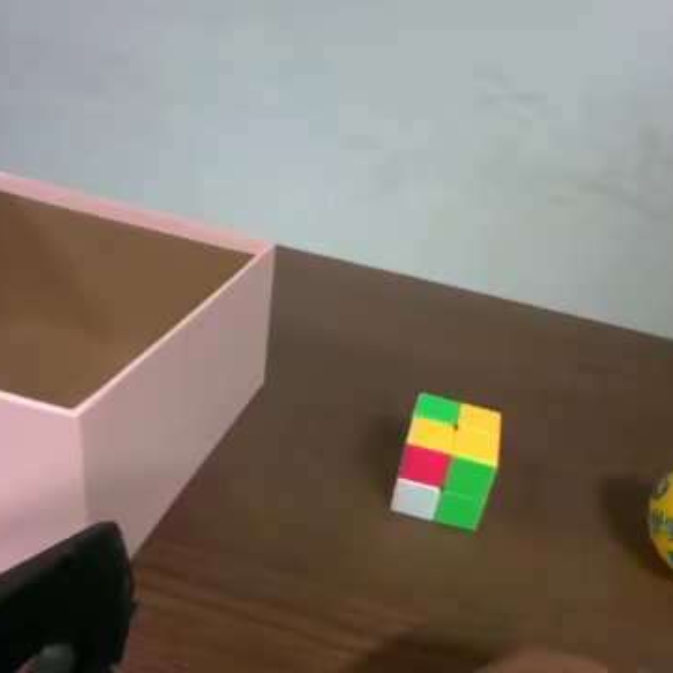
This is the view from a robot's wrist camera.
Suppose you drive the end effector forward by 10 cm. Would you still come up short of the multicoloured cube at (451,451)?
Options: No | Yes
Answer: Yes
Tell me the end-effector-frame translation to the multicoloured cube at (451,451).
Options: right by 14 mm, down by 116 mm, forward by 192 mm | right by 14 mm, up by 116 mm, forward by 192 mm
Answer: right by 14 mm, down by 116 mm, forward by 192 mm
